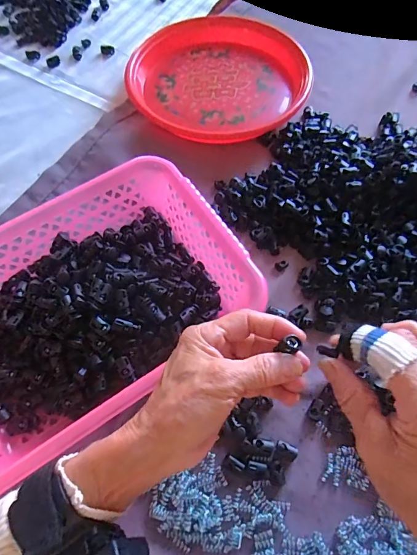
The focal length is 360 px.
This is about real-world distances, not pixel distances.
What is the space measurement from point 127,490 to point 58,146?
441 millimetres

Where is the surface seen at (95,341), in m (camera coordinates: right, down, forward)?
(-0.108, 0.061, 0.346)

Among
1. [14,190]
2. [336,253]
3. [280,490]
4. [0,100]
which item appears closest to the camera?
[280,490]

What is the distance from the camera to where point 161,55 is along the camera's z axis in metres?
0.552

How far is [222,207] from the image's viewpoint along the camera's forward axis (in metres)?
0.447

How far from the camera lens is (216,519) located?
1.044 feet

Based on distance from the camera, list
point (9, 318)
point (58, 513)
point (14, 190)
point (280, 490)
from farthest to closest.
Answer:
1. point (14, 190)
2. point (9, 318)
3. point (280, 490)
4. point (58, 513)

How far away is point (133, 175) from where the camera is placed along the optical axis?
39.4cm

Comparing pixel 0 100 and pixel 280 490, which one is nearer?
pixel 280 490

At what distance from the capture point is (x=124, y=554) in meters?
0.213

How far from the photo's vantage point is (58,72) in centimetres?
56.6

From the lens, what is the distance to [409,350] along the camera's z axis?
0.196 meters

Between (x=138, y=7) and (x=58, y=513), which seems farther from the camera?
(x=138, y=7)

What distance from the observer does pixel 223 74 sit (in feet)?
1.787

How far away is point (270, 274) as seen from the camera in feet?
1.370

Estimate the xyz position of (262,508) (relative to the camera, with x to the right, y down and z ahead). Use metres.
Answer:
(0.048, 0.205, 0.321)

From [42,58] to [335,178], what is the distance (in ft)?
1.616

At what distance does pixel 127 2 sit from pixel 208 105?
294mm

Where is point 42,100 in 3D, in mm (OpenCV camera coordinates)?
(-241, -257, 524)

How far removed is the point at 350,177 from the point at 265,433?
295 mm

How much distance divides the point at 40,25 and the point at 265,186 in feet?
1.569

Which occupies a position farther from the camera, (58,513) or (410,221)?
(410,221)

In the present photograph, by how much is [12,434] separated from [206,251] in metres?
0.260
